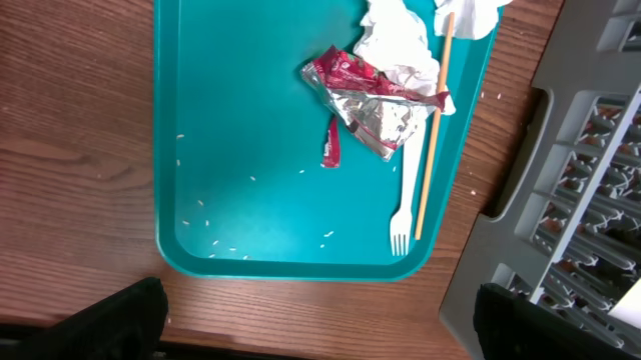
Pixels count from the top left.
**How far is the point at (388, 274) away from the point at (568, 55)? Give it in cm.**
29.5 centimetres

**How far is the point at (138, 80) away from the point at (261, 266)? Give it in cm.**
21.9 centimetres

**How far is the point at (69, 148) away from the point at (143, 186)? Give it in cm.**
6.9 centimetres

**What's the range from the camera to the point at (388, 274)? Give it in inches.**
15.2 inches

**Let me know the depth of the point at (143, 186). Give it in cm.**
31.5 centimetres

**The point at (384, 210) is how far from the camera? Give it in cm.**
36.7 centimetres

